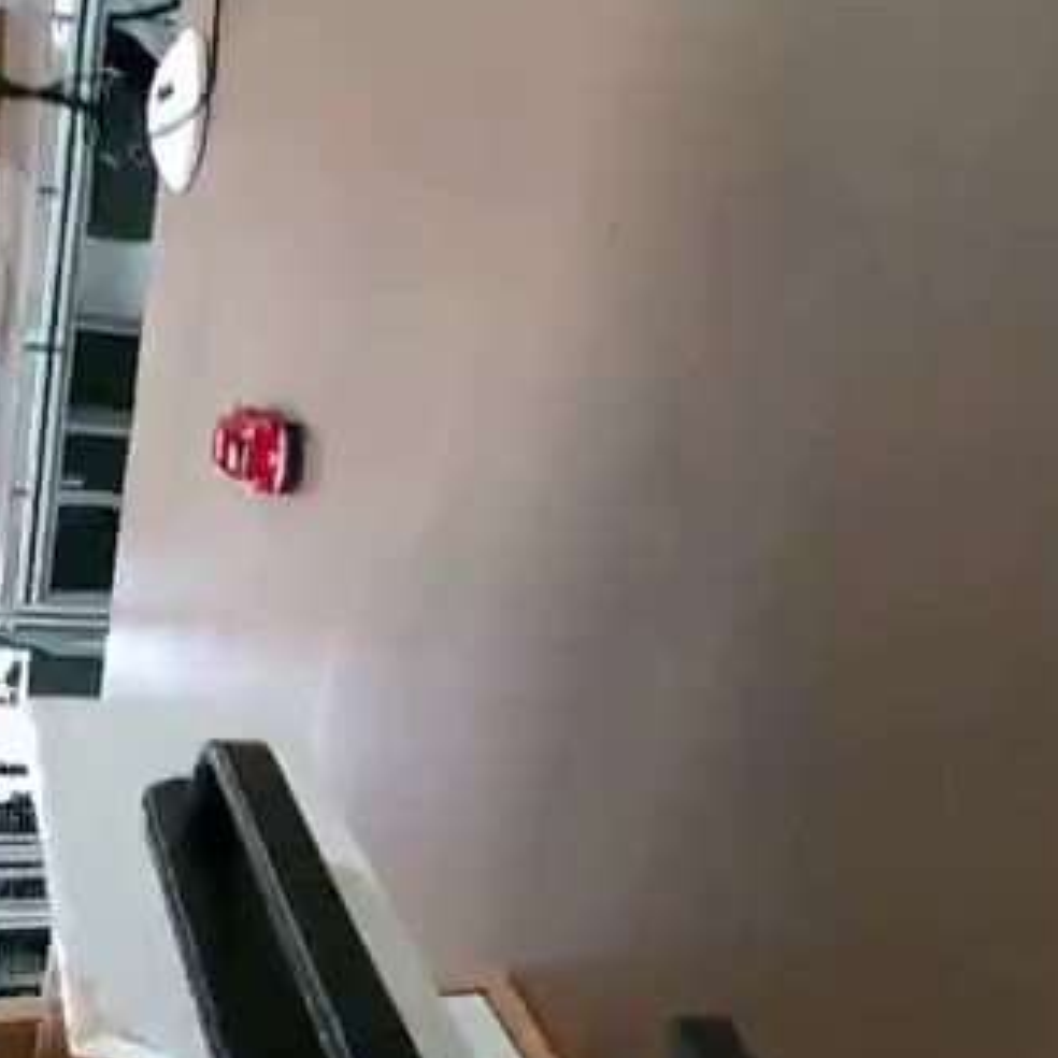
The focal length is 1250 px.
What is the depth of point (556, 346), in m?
0.468
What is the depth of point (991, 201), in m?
0.278
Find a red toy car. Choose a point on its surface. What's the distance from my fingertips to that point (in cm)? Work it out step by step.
Where the fingertips would meet: at (306, 1026), depth ≈ 15.6 cm
Red toy car: at (259, 446), depth ≈ 77.2 cm
Ahead = object depth - fingertip depth = 77.2 - 15.6 = 61.6 cm
Right of the fingertips ≈ -6.3 cm
Down from the fingertips ≈ -14.2 cm
Straight-line distance = √(ahead² + right² + down²) = √(61.6² + (-6.3)² + (-14.2)²) = 63.5 cm
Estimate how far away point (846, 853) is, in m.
0.312
